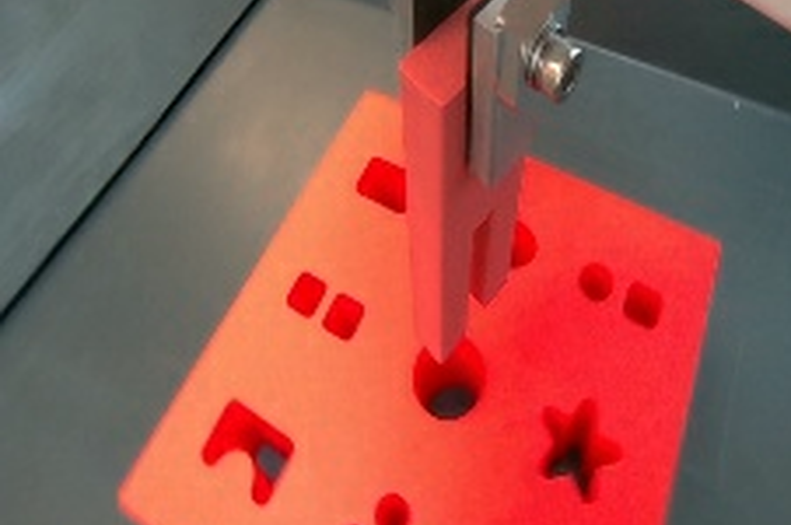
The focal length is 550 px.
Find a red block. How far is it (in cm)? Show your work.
Position in the image: (372, 502)
Opposite edges: (218, 329), (662, 520)
Size in the image = sqrt((662 - 218)**2 + (520 - 329)**2) = 483 px
True size ~ 22.9 cm
Distance from the camera = focal length * true size / size in the image = 550 * 22.9 / 483 = 26.1 cm
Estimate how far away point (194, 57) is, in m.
0.453
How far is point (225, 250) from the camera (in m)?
0.375
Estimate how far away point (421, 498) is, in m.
0.247
